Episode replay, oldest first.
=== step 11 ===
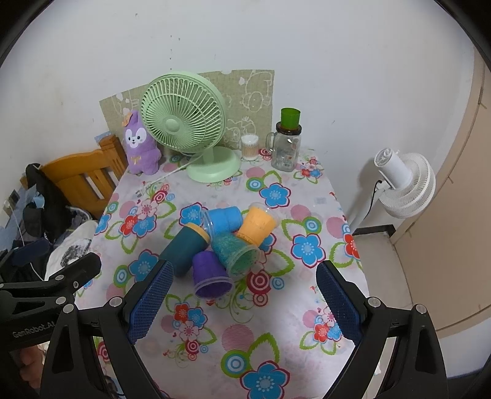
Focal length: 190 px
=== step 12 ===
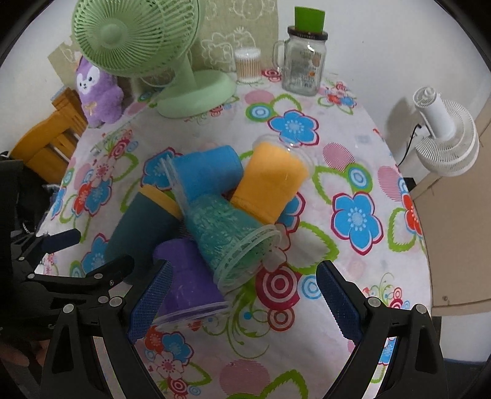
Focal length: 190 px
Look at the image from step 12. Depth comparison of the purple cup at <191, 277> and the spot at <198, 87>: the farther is the spot at <198, 87>.
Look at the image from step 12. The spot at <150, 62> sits 17.8 cm from the camera.
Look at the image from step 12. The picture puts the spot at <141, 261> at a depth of 17.6 cm.
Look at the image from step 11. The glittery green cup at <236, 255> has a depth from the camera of 32.3 cm.
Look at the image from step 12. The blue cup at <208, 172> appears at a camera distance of 19.1 cm.
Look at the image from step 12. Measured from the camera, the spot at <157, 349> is 16.8 cm away.
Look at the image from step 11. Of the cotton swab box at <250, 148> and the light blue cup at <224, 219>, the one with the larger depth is the cotton swab box.
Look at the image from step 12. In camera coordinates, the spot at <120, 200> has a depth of 25.5 cm.
